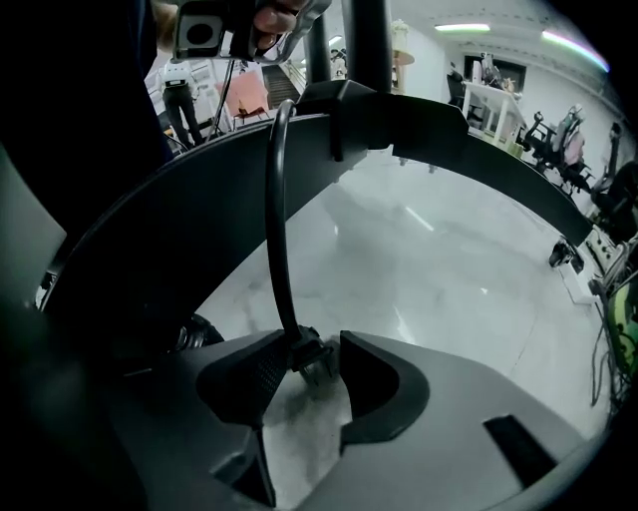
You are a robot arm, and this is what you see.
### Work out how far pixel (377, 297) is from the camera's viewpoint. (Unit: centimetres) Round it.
13 cm

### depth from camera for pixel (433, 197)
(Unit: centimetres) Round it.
23 cm

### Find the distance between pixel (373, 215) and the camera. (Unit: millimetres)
207 mm

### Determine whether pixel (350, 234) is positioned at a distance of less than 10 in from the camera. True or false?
True

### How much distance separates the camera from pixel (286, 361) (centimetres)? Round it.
9 cm

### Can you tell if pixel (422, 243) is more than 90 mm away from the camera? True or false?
True

